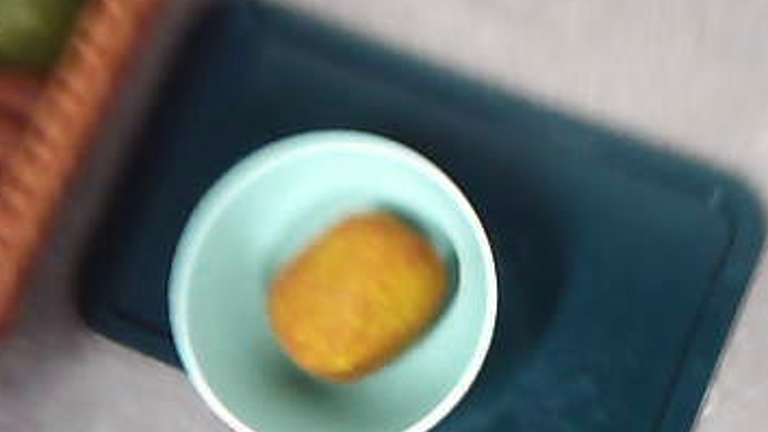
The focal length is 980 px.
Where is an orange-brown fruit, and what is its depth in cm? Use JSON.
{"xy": [359, 291], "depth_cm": 37.0}
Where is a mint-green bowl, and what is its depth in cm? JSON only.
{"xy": [222, 346], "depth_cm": 37.5}
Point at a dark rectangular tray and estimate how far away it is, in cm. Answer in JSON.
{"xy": [638, 298], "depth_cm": 40.5}
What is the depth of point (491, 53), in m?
0.431
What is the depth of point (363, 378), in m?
0.399
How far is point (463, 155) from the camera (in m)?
0.422
